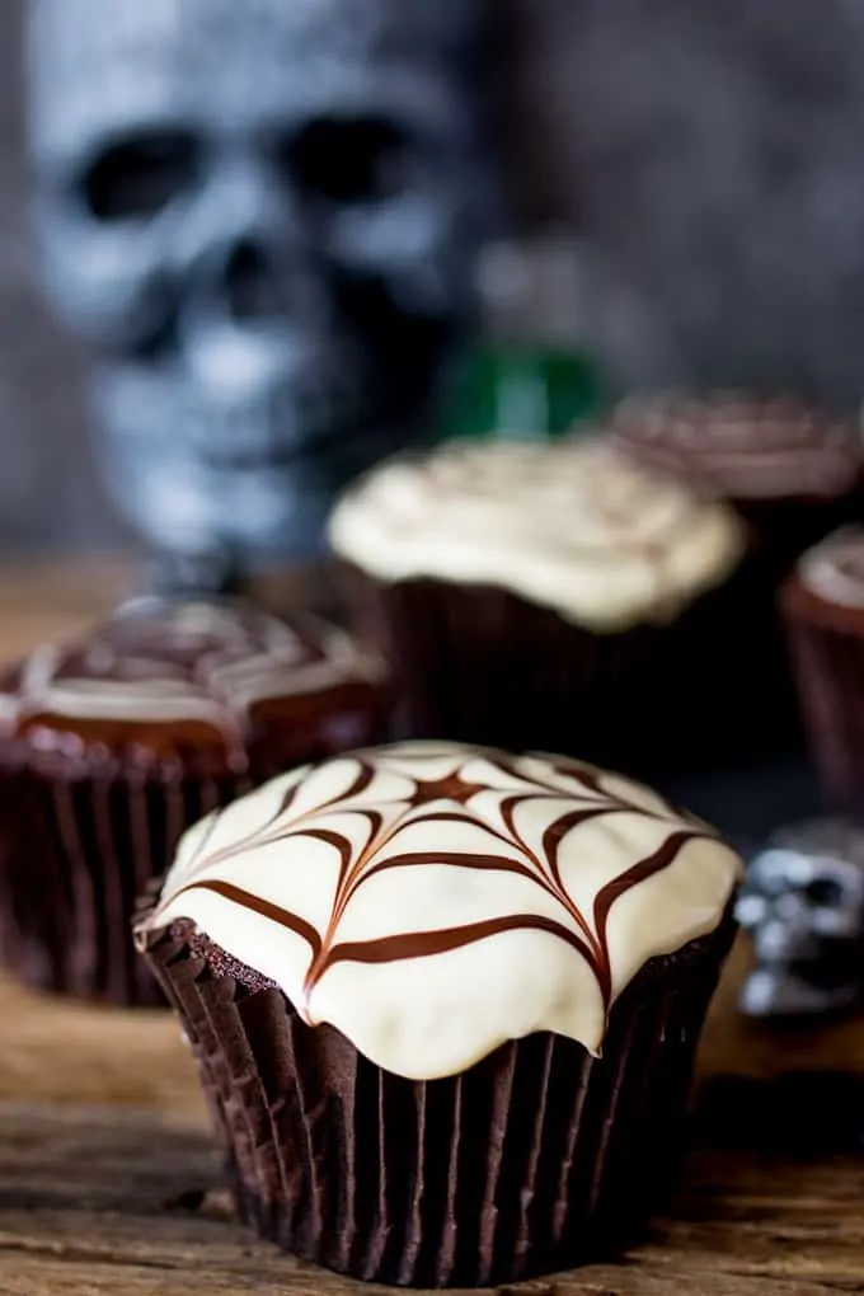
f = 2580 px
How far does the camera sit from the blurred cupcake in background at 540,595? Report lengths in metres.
0.434 metres
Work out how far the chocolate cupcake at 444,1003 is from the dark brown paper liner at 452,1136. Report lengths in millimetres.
20 millimetres
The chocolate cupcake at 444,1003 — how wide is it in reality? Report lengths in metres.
0.065 metres
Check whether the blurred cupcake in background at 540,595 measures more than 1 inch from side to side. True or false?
true
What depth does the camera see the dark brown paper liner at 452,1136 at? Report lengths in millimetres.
306 millimetres
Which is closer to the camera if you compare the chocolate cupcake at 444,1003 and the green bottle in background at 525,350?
the chocolate cupcake
